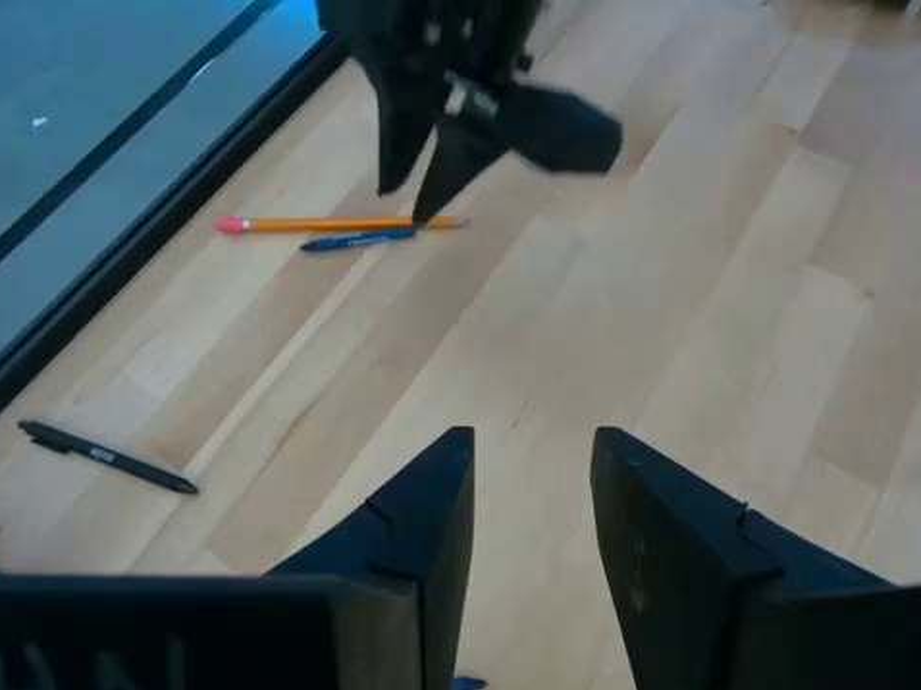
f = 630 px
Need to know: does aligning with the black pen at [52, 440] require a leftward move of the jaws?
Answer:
Yes.
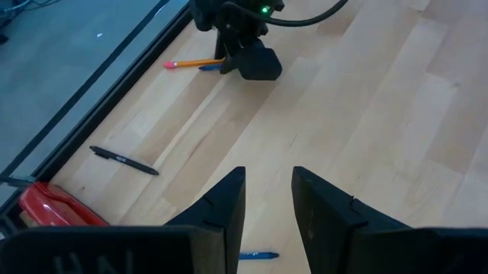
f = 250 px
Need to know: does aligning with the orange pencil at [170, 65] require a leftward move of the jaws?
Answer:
Yes.
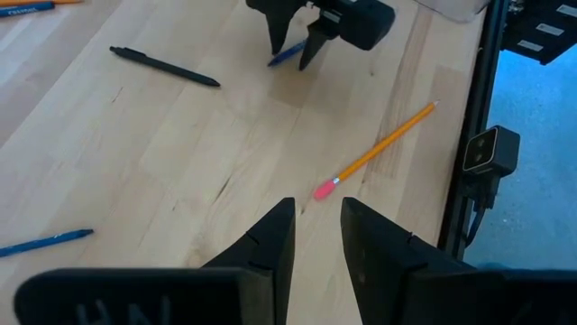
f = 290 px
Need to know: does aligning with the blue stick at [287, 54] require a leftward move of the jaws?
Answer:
Yes.
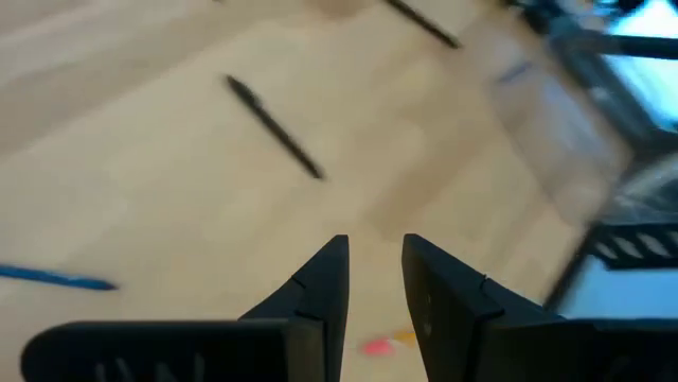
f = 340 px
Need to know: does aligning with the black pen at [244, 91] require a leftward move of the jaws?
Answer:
Yes.
